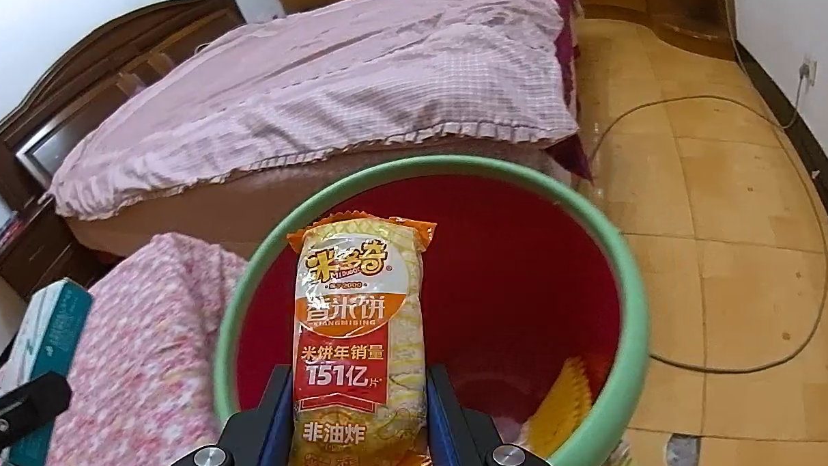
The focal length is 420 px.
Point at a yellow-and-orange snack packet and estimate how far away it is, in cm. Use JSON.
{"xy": [360, 348], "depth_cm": 11.0}
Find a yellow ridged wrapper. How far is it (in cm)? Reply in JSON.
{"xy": [568, 402], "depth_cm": 27.1}
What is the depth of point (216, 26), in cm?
237.9
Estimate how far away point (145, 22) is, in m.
2.00
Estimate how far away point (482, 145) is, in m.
0.55
